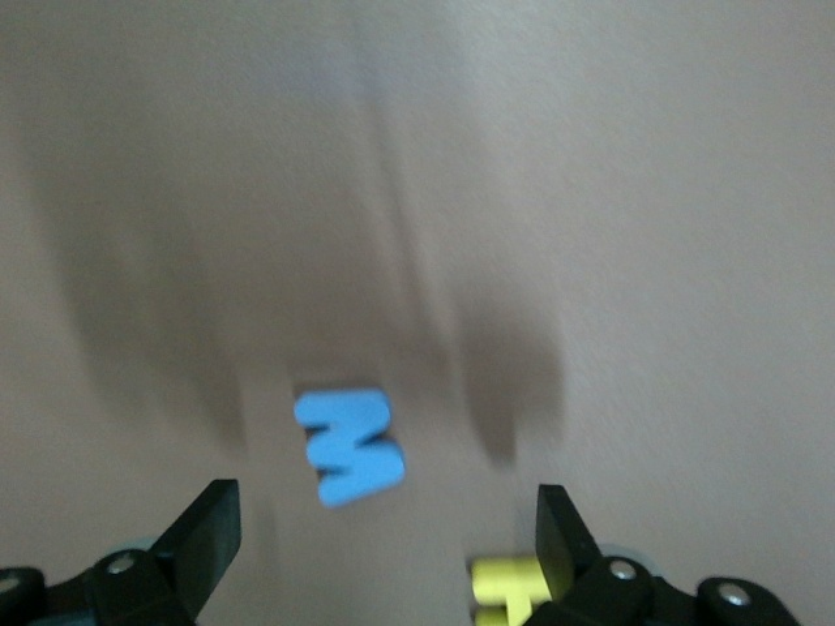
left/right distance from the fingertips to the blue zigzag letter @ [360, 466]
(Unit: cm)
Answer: Left: 1.0 centimeters
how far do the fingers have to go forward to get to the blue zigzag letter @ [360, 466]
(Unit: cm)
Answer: 0.7 centimeters
